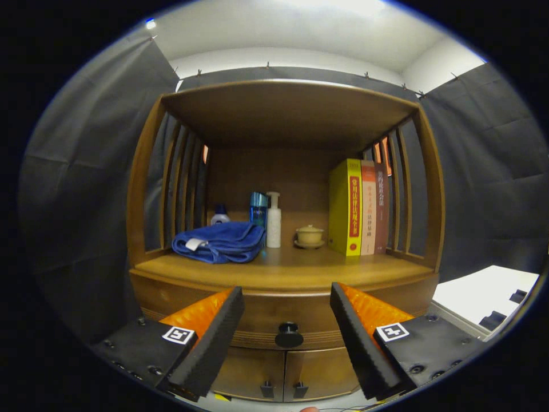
depth check: point (x=249, y=323) vs point (x=303, y=99), which is farther

point (x=303, y=99)

Depth reading at point (x=218, y=278)? [inches] Round it. Number only.

11

Which is at less depth: point (x=319, y=321) or point (x=273, y=232)?

point (x=319, y=321)

